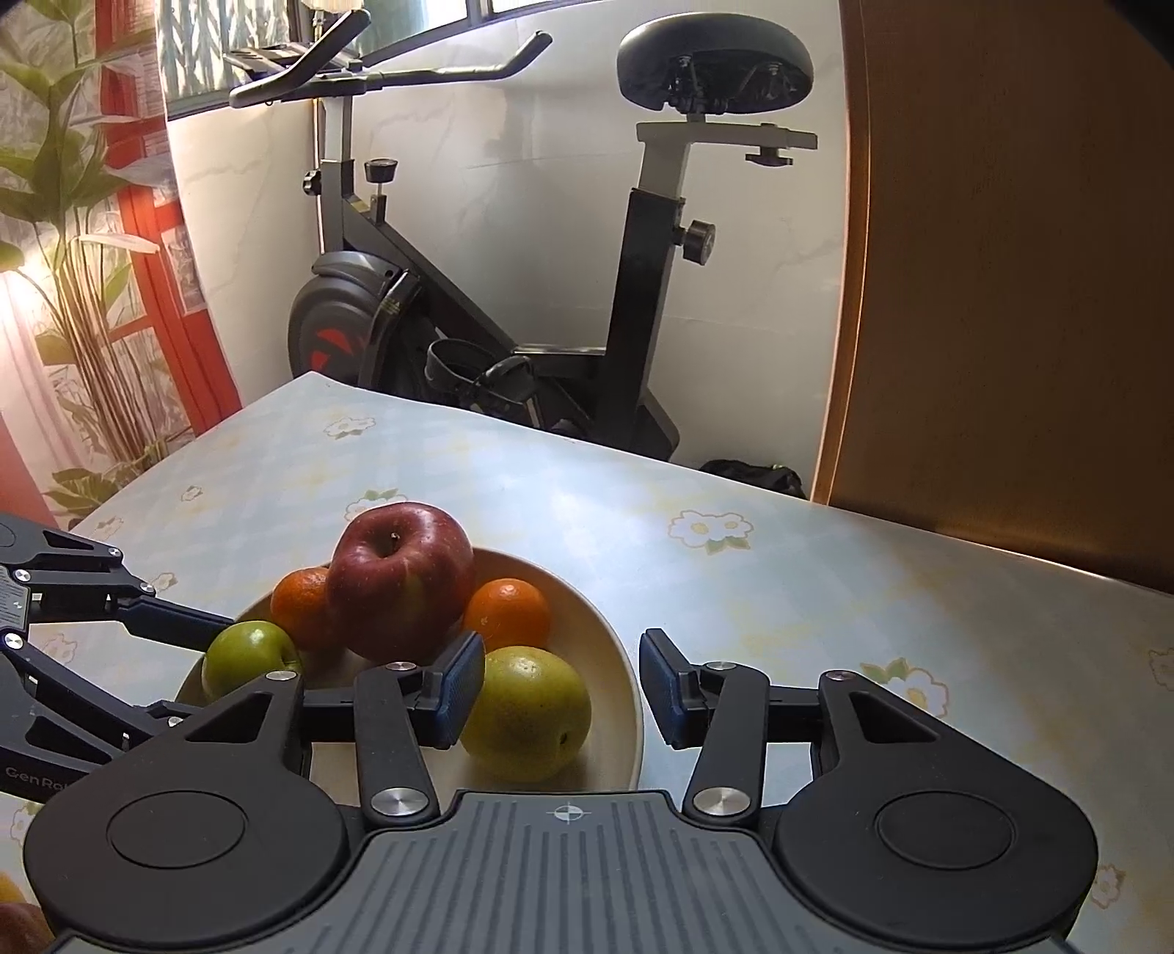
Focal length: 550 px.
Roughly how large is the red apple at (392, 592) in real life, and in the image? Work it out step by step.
Actual size: about 6.7 cm
Edge pixels: (361, 655), (435, 507)
Size in pixels = sqrt((435 - 361)^2 + (655 - 507)^2) = 165 px
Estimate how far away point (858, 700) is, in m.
0.083
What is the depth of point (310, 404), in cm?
48.9
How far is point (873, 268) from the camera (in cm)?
23.2
